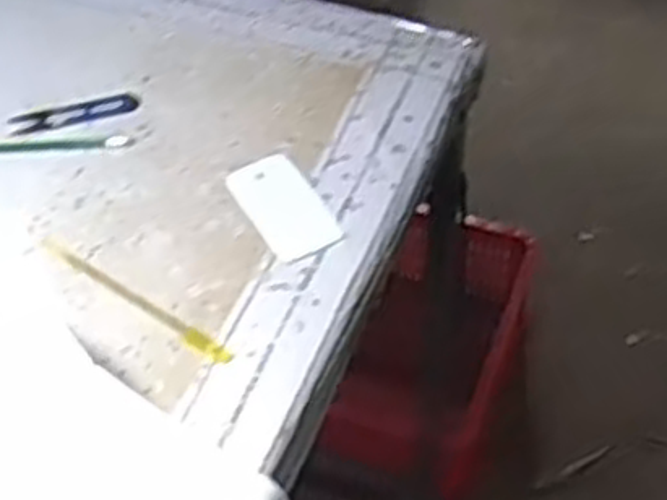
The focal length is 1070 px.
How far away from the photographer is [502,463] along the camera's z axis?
158.7 cm

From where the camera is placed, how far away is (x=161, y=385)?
2.269ft

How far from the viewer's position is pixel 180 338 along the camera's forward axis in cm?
71.5

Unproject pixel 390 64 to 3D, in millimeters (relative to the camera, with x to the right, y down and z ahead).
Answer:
(48, -158, 904)

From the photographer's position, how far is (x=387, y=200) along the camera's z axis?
0.794 m

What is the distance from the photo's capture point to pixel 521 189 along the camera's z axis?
2.410 metres

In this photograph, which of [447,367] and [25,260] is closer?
[25,260]

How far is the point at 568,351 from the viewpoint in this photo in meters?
1.664

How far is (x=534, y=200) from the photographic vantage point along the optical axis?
2.393m

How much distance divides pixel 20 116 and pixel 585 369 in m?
1.050

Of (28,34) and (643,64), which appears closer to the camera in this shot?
(28,34)

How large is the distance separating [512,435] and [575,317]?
0.216 meters

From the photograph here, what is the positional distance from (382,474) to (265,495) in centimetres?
98.3

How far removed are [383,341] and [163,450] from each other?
98.5 centimetres

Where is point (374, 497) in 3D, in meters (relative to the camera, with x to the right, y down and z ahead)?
(0.057, 0.351, 1.531)

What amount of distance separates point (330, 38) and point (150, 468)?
47.1 cm

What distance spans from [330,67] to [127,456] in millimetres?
430

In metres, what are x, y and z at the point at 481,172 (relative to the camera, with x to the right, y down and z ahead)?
(0.336, -0.176, 2.441)

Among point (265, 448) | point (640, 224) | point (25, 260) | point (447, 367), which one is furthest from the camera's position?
point (640, 224)

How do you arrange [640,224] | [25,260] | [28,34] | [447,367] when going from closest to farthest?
[25,260] < [28,34] < [447,367] < [640,224]

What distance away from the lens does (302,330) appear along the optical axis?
716 mm

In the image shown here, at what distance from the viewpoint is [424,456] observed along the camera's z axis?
156.5cm

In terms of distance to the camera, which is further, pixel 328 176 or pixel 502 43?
pixel 502 43
